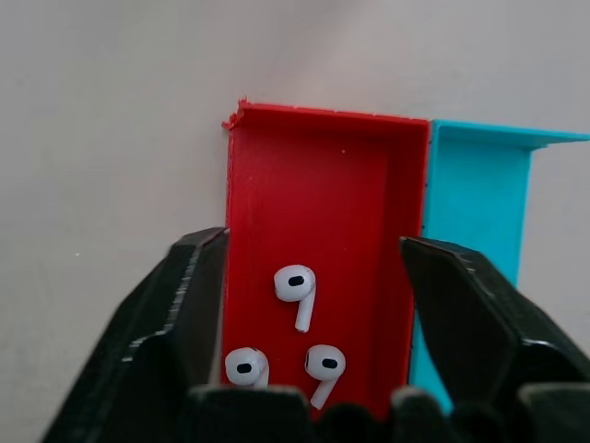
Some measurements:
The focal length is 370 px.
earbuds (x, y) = column 297, row 287
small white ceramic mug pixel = no small white ceramic mug in view
